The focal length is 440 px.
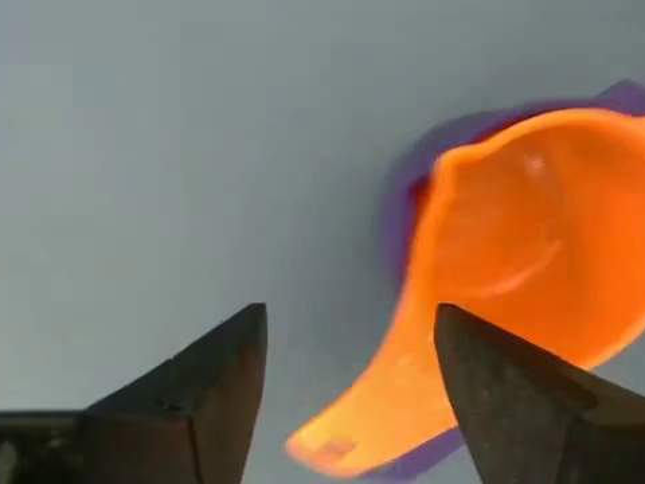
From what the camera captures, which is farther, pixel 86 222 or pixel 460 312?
pixel 86 222

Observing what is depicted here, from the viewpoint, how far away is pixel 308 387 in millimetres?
195

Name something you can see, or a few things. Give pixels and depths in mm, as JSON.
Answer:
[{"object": "orange measuring cup", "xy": [551, 242], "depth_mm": 171}]

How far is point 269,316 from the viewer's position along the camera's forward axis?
0.18 metres

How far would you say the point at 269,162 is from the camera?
167 millimetres

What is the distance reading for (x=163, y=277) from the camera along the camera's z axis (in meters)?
0.17

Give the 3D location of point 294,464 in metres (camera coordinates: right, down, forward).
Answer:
(-0.013, 0.106, 0.206)

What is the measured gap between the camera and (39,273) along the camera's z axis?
0.553ft

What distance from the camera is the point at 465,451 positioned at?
0.21 metres

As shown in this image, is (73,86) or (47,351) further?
(47,351)

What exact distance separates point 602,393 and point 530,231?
0.398 ft

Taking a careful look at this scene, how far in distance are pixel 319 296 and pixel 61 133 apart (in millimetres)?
116

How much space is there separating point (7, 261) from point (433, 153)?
0.565 feet

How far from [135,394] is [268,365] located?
0.13 metres

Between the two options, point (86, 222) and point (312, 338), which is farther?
point (312, 338)

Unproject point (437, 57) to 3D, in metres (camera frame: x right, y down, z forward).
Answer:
(0.042, -0.069, 0.163)

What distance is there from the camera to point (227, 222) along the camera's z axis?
6.73 inches

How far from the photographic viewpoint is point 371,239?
17.9 cm
